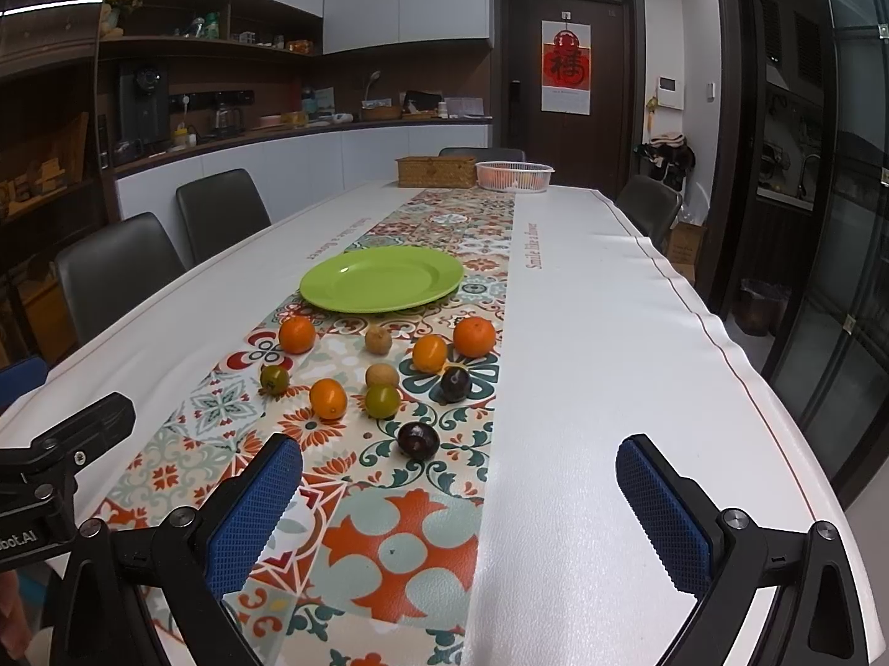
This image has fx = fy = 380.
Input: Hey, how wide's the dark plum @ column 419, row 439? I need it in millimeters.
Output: Around 30 mm across.
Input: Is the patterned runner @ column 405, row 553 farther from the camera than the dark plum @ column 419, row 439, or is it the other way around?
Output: The dark plum is the more distant one.
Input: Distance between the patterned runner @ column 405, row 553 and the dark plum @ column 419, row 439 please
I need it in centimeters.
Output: Looks like 8.0 cm.
